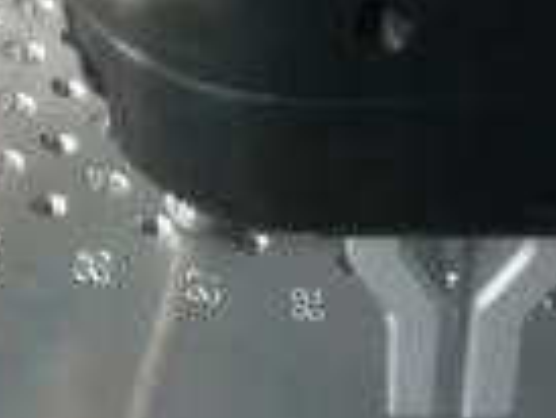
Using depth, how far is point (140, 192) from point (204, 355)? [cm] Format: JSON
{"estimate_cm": 4.4}

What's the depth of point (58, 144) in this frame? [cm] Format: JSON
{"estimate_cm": 25.3}

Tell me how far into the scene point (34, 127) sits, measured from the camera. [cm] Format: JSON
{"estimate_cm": 25.2}

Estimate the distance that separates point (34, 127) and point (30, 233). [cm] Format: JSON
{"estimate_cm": 3.3}

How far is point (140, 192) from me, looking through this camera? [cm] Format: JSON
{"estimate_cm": 24.5}

